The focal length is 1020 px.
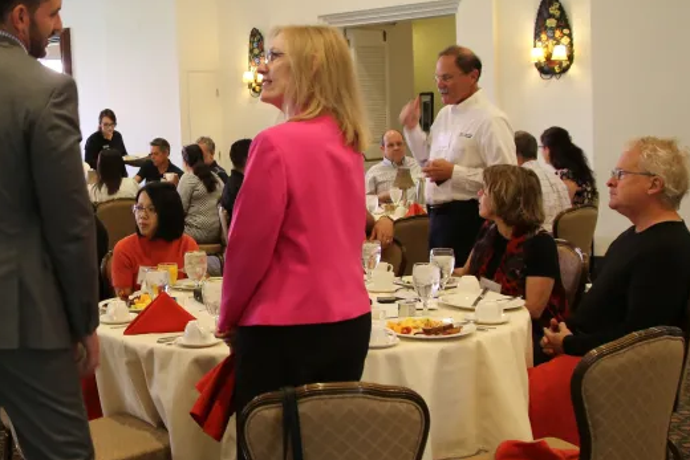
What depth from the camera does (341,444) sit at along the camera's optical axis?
2.43 meters

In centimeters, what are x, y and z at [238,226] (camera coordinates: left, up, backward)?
(27, 1, -255)

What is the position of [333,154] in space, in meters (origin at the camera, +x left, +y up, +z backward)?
(0.03, 0.19, -2.60)

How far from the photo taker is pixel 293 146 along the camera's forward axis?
2534 millimetres

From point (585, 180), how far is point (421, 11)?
3.57 m

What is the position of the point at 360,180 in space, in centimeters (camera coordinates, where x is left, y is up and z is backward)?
(-4, 13, -272)

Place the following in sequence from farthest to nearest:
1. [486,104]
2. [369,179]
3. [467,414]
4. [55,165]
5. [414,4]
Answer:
[414,4], [369,179], [486,104], [467,414], [55,165]

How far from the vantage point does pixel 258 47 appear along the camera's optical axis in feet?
40.5

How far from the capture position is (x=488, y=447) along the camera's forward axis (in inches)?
134

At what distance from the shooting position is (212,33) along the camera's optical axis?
12831mm

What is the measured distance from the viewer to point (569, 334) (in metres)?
3.69

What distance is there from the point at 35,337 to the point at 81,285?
16 centimetres

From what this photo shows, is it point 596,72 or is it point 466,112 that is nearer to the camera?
point 466,112

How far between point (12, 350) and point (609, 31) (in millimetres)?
7543

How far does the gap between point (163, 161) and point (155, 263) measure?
17.6ft

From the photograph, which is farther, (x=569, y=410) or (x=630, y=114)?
(x=630, y=114)

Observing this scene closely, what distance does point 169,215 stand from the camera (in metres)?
4.76

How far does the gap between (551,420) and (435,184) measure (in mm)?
1769

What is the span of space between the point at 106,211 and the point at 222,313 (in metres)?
4.75

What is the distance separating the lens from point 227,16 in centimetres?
1275

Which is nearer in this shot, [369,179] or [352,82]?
[352,82]

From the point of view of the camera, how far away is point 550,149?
8.02 m

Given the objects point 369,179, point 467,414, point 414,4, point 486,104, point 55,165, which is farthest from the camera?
point 414,4
